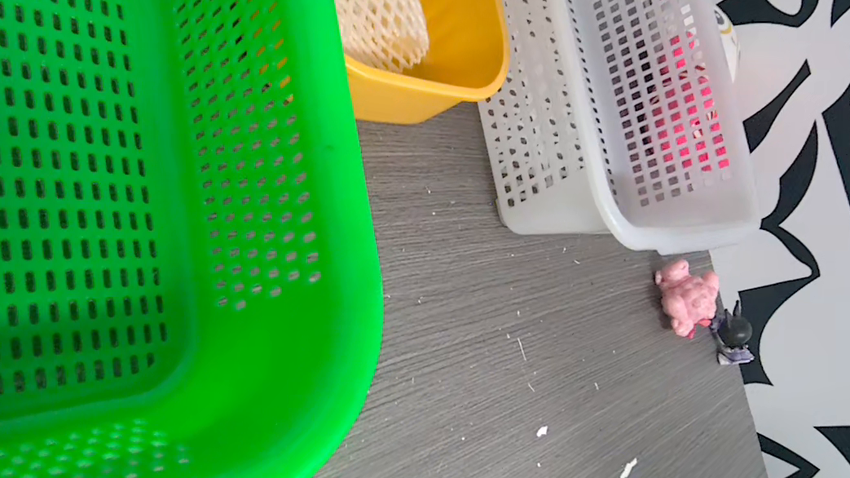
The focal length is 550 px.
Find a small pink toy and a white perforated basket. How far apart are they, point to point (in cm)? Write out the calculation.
Small pink toy: at (689, 290), depth: about 51.9 cm
White perforated basket: at (613, 117), depth: about 53.0 cm
Difference across the image: about 17.2 cm
Depth difference = 53.0 - 51.9 = 1.1 cm
Distance = sqrt(difference across the image^2 + depth difference^2) = sqrt(17.2^2 + 1.1^2) = 17.2 cm
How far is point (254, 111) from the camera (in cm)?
21.9
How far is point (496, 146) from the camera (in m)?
0.391
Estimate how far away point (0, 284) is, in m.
0.203
